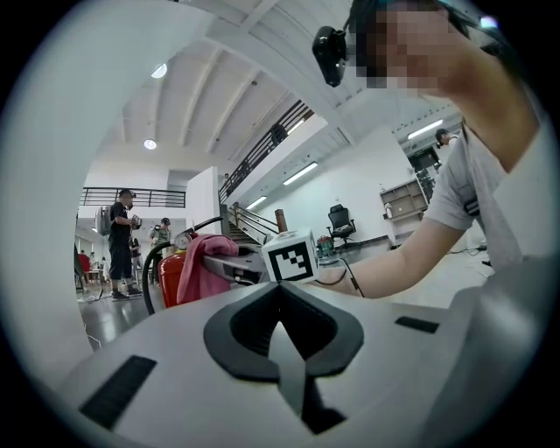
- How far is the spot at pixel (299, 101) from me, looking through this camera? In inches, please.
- I'd say 110 inches.
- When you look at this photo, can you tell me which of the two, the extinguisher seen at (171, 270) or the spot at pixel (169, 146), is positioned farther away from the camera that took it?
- The spot at pixel (169, 146), I'd say.
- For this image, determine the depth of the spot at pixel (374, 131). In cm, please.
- The spot at pixel (374, 131) sits about 260 centimetres away.
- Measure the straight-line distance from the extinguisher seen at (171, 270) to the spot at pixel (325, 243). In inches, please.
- About 132 inches.
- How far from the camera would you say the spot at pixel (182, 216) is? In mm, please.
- It's roughly 5532 millimetres from the lens.
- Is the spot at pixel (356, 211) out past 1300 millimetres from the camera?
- yep
